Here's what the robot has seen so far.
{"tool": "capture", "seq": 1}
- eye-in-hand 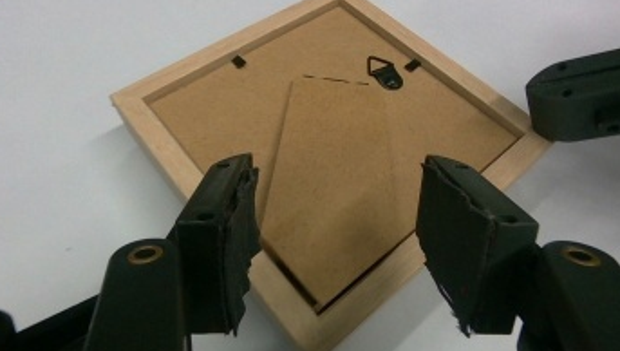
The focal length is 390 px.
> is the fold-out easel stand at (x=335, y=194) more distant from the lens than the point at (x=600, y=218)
no
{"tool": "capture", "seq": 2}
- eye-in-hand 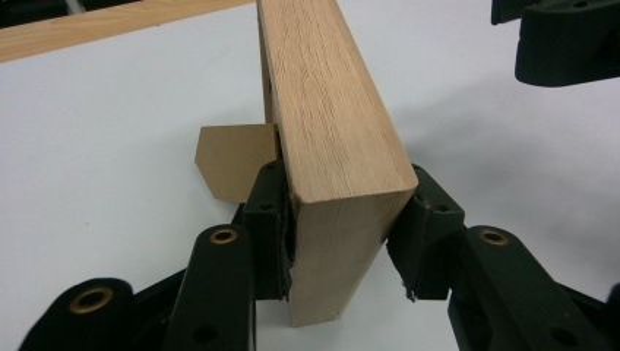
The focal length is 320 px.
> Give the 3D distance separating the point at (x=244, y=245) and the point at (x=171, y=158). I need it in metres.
0.169
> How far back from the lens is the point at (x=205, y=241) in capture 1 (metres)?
0.070
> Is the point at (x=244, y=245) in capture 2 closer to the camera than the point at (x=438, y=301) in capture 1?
yes
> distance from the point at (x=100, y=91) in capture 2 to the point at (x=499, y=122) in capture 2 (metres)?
0.326
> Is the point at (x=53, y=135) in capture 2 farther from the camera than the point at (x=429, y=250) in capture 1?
yes
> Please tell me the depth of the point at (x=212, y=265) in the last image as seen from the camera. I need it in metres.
0.062
